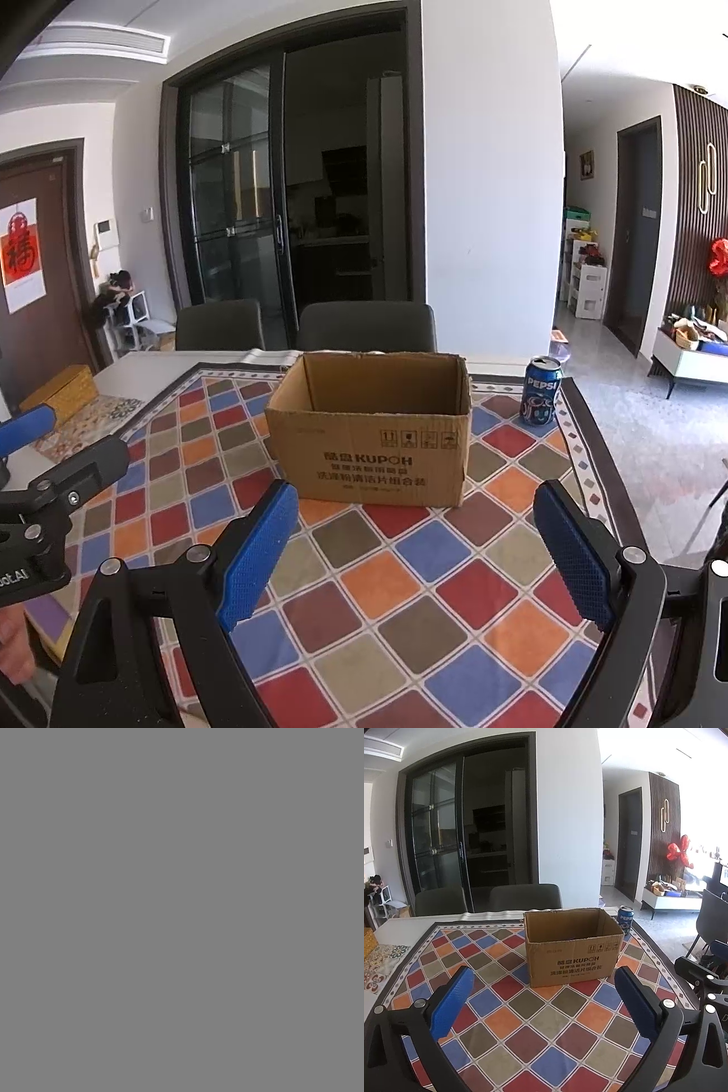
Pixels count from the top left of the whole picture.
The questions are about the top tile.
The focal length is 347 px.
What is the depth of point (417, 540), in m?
0.382
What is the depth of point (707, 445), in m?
1.497
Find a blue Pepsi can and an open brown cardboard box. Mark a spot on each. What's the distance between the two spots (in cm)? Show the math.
Blue Pepsi can: at (542, 393), depth ≈ 53.7 cm
Open brown cardboard box: at (371, 431), depth ≈ 36.1 cm
Difference across the image ≈ 25.6 cm
Depth difference = 53.7 - 36.1 = 17.6 cm
Straight-line distance = √(difference across the image² + depth difference²) = √(25.6² + 17.6²) = 31.1 cm
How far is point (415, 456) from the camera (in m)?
0.376
